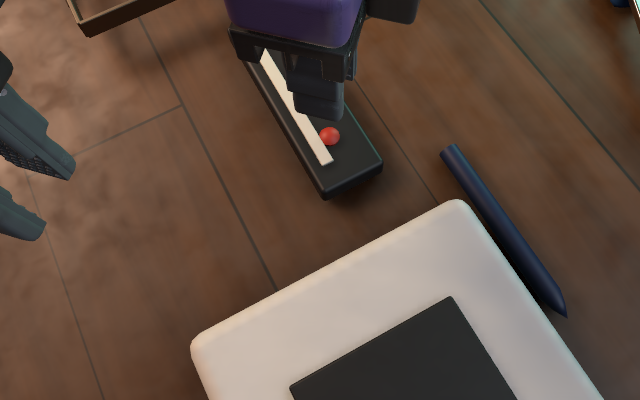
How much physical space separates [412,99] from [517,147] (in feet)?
0.31

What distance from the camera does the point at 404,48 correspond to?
46.1cm

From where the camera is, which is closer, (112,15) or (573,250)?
(573,250)

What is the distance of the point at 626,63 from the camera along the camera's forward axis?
444mm

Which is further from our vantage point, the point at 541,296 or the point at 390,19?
the point at 541,296

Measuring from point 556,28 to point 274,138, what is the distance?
0.874 feet

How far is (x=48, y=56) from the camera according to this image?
47.6cm

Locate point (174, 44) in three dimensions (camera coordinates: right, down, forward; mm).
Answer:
(-132, -141, 474)

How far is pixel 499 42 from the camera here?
0.46m

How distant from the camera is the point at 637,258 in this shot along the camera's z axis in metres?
0.38

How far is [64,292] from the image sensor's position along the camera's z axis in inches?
15.53

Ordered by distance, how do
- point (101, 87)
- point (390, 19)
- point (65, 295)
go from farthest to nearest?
point (101, 87) > point (65, 295) > point (390, 19)

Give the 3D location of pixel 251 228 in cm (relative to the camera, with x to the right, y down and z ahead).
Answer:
(-5.3, 2.2, 40.6)

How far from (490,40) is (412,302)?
0.25m

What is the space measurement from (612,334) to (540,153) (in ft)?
0.47

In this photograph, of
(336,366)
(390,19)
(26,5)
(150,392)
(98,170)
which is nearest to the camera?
(390,19)

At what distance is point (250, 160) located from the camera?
1.403 ft

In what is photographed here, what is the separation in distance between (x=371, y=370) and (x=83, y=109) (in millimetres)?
326

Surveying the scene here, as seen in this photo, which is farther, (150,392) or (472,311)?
(150,392)

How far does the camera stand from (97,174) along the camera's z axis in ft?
1.41

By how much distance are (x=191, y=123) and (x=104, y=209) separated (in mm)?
99

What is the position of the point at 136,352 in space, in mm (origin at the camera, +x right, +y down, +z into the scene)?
(-132, 109, 375)

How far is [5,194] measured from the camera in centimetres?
20.3
